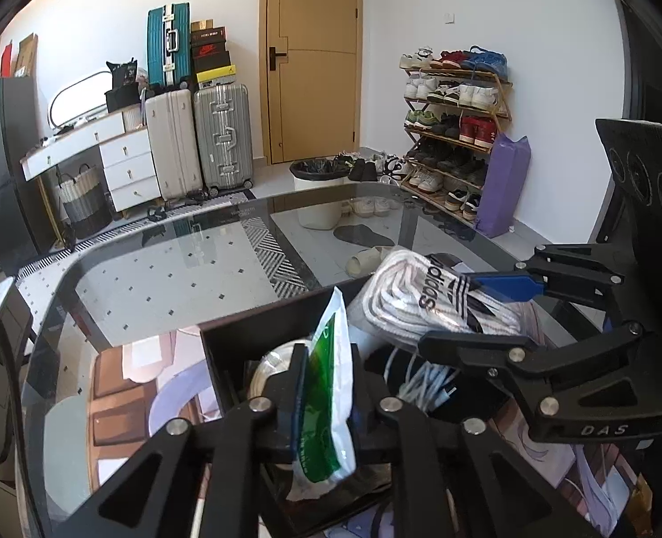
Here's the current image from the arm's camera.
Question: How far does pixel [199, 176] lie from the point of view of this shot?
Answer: 1561 millimeters.

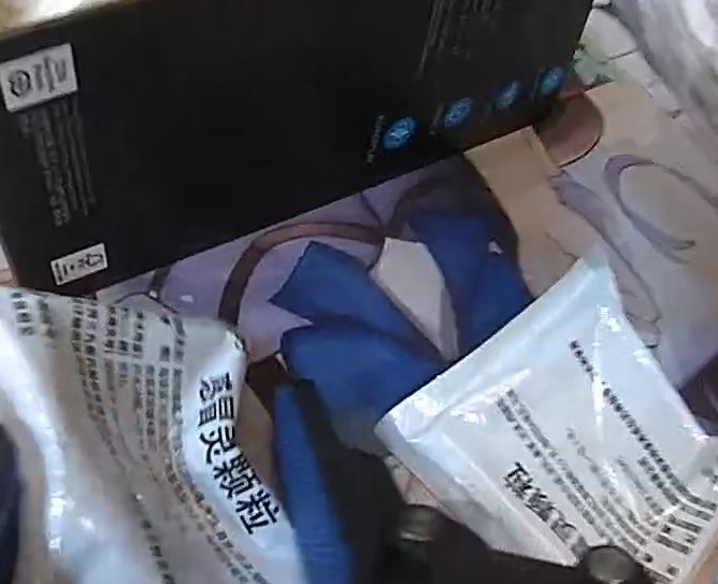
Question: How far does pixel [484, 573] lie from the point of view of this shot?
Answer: 77 millimeters.

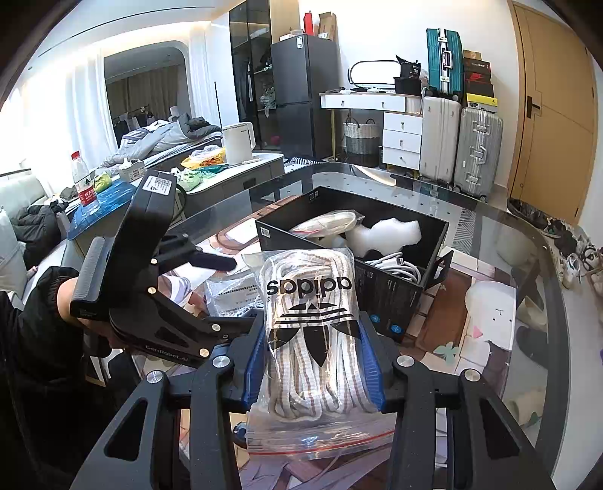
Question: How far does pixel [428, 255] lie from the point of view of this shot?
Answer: 251 millimeters.

